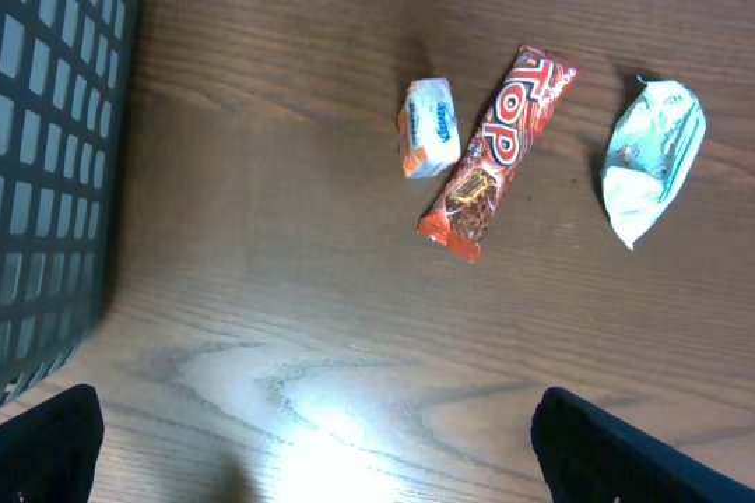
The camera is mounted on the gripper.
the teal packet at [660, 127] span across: 5.6 centimeters
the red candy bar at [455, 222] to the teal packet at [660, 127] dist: 15.6 centimeters
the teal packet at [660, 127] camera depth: 31.7 centimeters
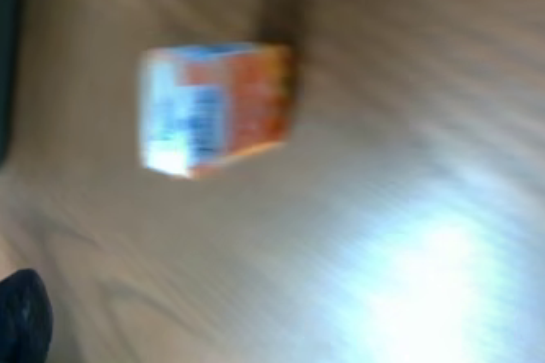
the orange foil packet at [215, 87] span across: 5.4 centimeters
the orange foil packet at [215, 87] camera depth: 23.1 centimeters
